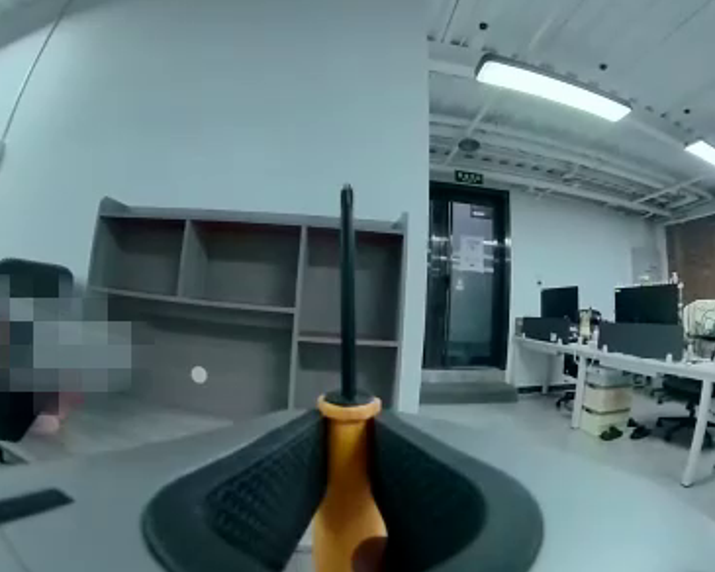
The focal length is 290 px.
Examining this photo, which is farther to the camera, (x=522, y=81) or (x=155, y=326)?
(x=522, y=81)

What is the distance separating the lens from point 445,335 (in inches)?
141.34

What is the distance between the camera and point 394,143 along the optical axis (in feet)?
2.783

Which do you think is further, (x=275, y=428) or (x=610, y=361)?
(x=610, y=361)

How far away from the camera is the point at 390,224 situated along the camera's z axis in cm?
82.3

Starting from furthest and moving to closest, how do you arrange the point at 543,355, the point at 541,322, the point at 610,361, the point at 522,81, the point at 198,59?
the point at 543,355, the point at 541,322, the point at 610,361, the point at 522,81, the point at 198,59

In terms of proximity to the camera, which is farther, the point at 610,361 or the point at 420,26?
the point at 610,361

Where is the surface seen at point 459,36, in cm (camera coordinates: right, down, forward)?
(70.7, -170.9, 157.4)

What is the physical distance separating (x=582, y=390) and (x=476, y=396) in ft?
3.901

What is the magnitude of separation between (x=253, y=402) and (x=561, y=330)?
10.107ft

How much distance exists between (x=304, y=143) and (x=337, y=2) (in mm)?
691

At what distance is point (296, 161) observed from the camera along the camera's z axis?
2.700ft

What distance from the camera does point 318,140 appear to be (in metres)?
0.831

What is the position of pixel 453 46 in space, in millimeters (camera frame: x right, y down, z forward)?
(690, -1703, 1671)

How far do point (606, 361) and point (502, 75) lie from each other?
92.20 inches

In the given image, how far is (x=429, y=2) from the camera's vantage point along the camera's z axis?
4.403 ft

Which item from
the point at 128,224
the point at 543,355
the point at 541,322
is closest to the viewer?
the point at 128,224

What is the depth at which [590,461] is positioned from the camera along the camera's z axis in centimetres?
167.9

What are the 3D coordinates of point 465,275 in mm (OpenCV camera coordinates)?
(1375, -131, 3625)

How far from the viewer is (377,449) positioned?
10.3 cm

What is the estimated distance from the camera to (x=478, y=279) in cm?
362.4

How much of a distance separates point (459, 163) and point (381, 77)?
269.6 cm

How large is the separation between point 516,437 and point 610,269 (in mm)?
3123
